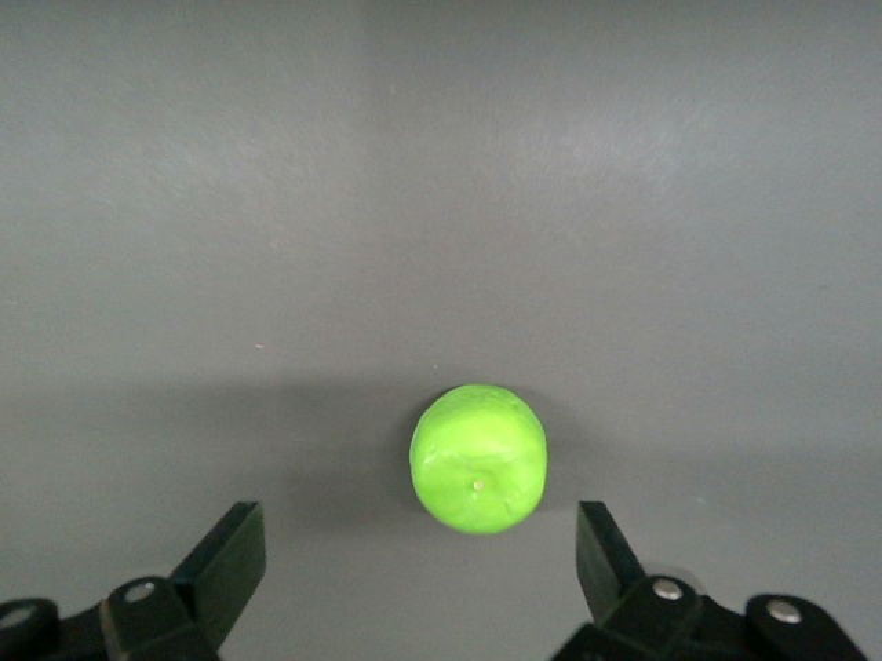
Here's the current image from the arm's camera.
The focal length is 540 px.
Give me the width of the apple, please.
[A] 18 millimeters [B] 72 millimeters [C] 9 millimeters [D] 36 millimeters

B

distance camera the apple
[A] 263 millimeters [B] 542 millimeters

A

